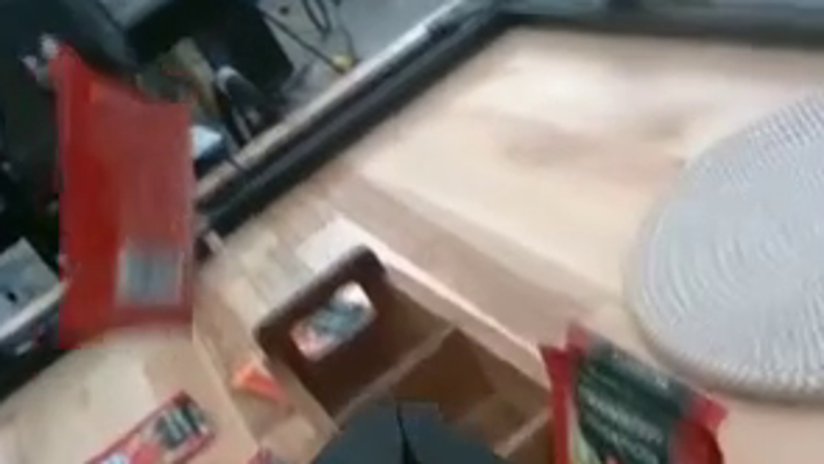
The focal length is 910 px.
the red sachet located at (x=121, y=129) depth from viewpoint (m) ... 0.24
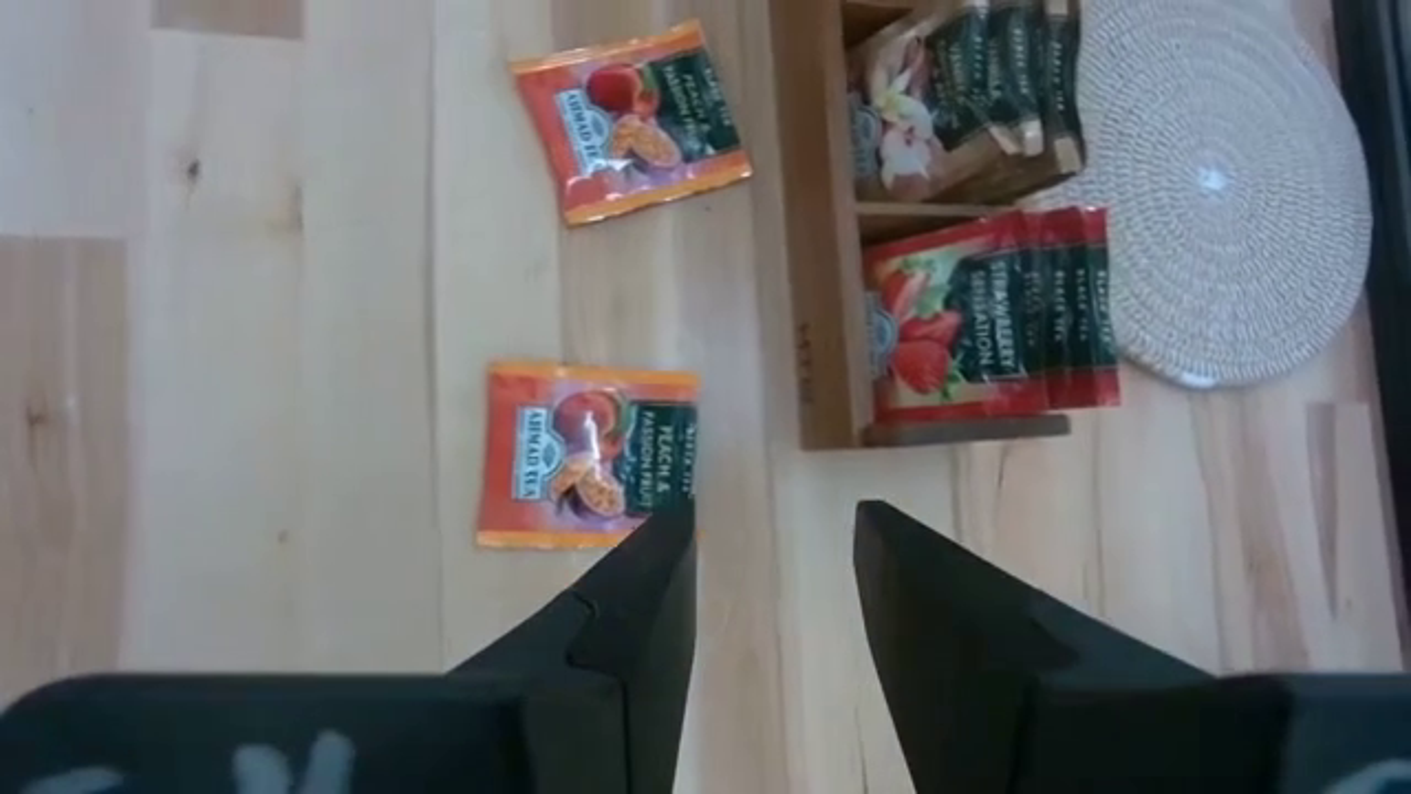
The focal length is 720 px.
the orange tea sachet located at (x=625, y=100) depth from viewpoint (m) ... 0.27
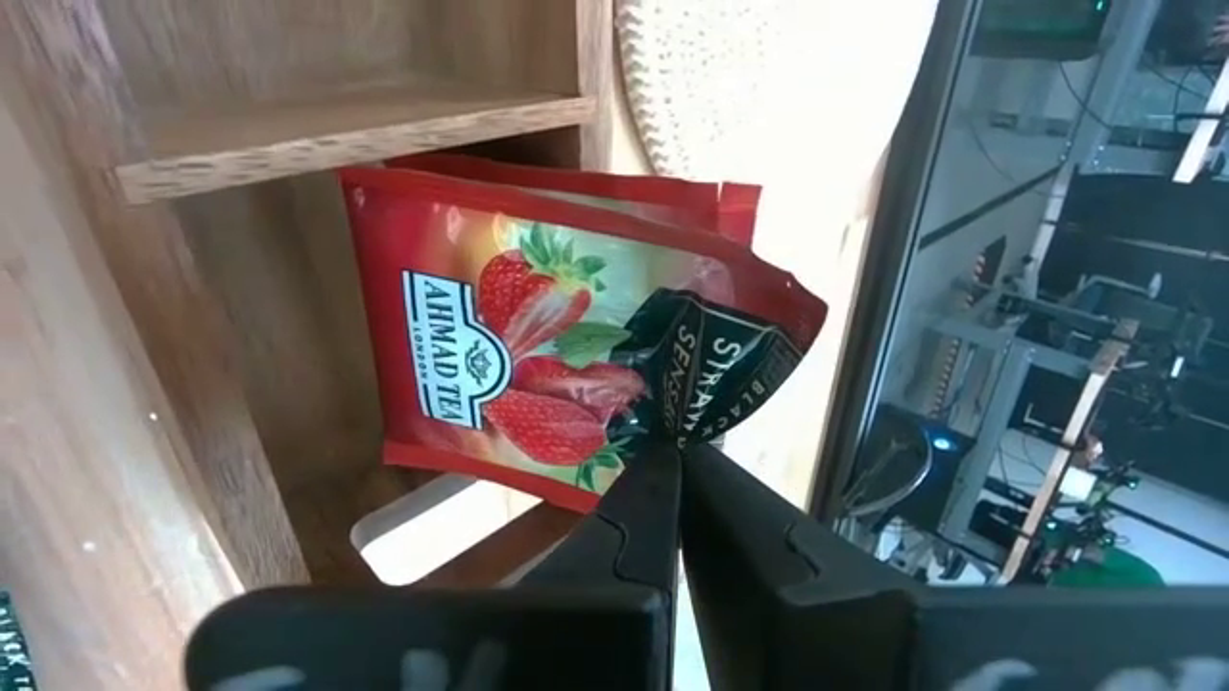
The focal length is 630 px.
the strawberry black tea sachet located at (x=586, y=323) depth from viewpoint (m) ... 0.10
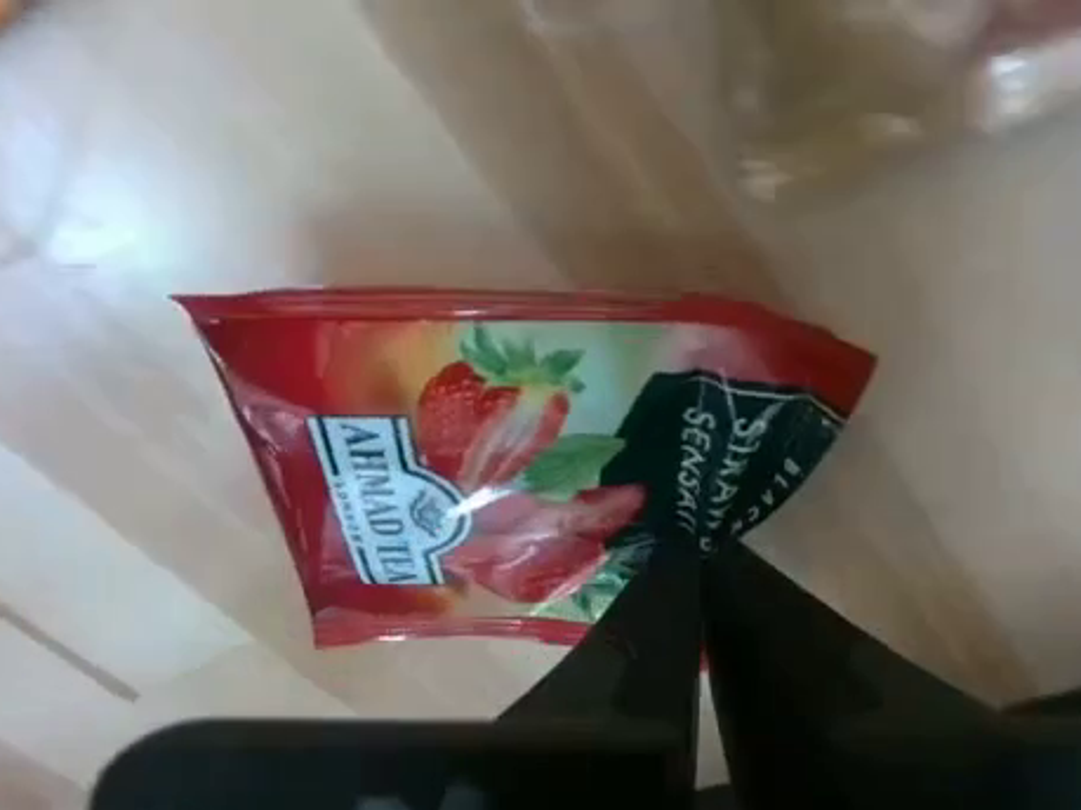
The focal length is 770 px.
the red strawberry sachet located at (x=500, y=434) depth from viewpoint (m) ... 0.09
